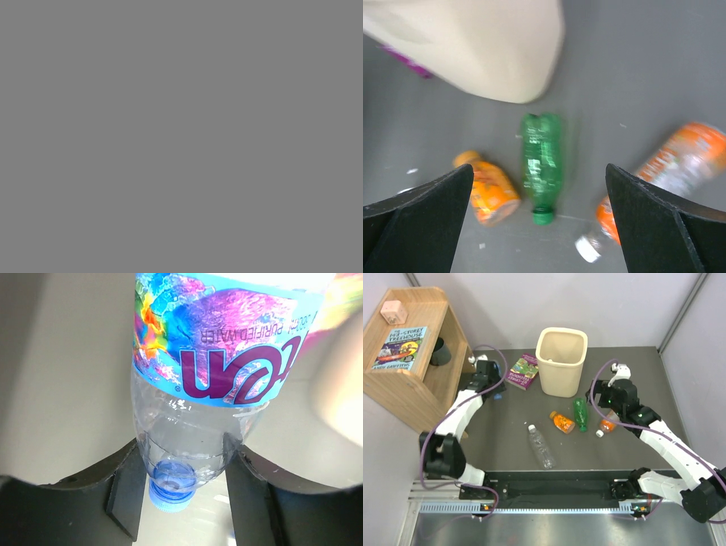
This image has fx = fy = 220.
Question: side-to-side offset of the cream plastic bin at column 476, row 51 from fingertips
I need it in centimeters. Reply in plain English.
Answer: For the cream plastic bin at column 476, row 51: 6.3 cm left.

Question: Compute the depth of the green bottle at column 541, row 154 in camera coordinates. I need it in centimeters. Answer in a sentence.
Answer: It's about 30.9 cm away.

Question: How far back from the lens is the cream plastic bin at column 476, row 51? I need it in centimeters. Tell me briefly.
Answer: Maybe 21.9 cm.

